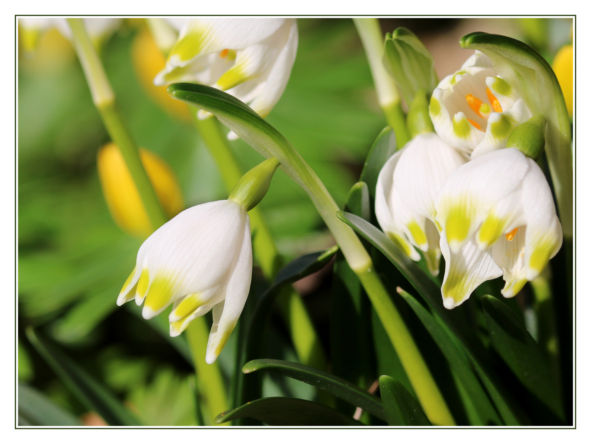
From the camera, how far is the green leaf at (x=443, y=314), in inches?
3.4in
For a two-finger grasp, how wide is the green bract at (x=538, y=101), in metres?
0.005m
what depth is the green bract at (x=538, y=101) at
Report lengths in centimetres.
8.3cm
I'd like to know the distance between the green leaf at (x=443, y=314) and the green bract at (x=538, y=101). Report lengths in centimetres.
3.5cm
